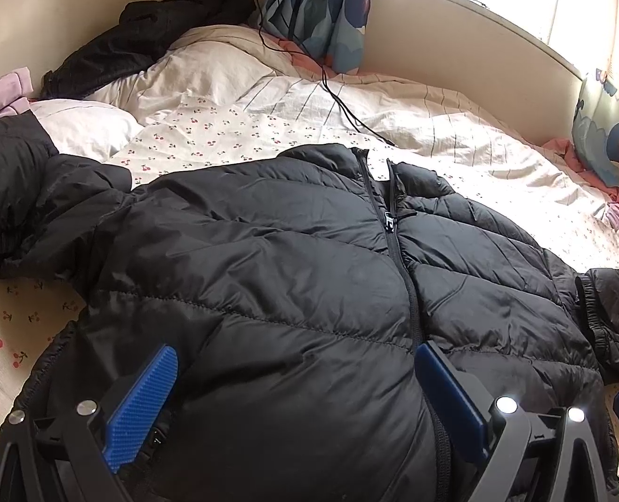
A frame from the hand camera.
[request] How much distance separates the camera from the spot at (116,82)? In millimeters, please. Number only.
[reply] 431
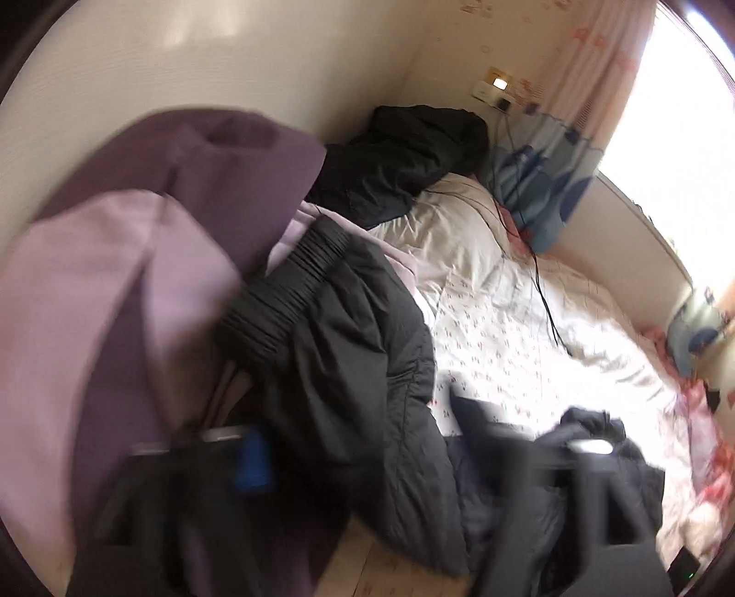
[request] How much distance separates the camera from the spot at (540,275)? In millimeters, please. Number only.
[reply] 749
